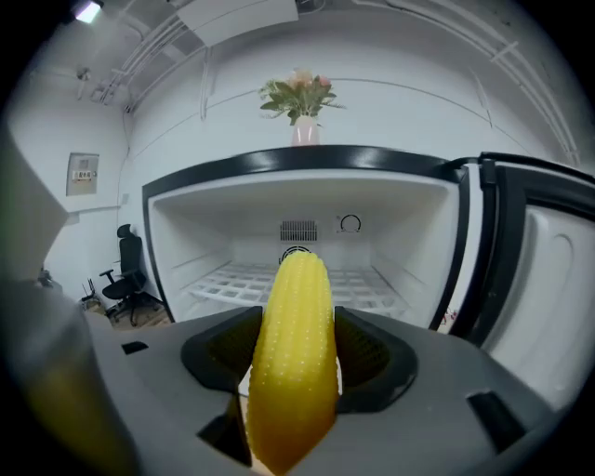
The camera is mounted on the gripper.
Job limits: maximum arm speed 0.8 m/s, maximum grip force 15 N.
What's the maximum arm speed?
0.8 m/s

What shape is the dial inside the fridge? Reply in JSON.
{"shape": "round"}

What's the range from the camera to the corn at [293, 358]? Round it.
About 0.06 m

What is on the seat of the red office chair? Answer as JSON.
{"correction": "The office chair is black, not red.", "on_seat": "nothing visible"}

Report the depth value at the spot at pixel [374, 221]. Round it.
About 0.29 m

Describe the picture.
A gripper holds a yellow ear of corn in front of an open, empty white fridge with a vase of flowers on top.

